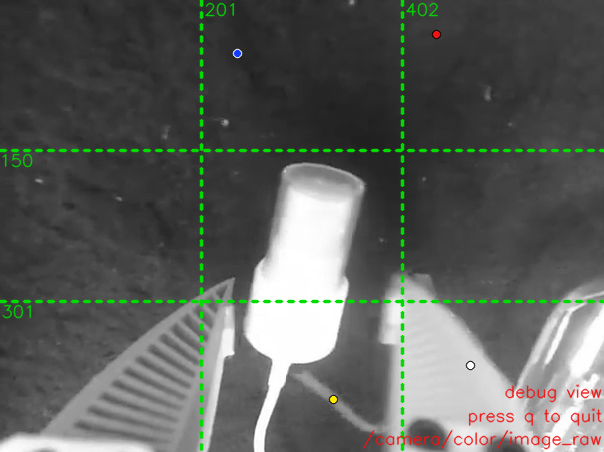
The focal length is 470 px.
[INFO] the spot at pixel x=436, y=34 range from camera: 10 cm.
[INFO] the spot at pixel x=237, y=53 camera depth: 10 cm.
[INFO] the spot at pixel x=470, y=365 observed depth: 10 cm.
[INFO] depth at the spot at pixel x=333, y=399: 15 cm.
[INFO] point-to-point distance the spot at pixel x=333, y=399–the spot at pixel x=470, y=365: 7 cm.
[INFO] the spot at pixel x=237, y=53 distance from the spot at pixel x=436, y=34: 4 cm.
